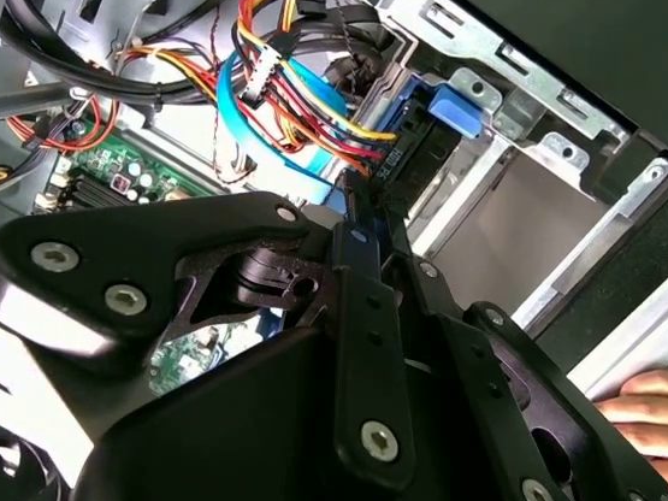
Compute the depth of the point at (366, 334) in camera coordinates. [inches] 3.3 in
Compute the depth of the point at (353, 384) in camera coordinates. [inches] 2.8 in
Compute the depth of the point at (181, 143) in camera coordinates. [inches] 12.3 in
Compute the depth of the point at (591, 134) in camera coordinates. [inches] 5.5 in
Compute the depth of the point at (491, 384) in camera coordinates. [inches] 3.4 in
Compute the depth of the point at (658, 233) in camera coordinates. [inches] 5.7 in
